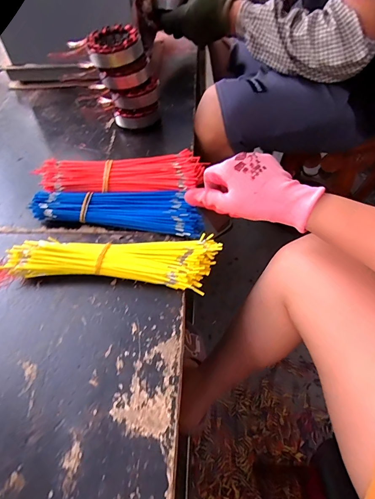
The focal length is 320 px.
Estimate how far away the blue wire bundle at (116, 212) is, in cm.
46.3
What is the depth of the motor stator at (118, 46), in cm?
52.9
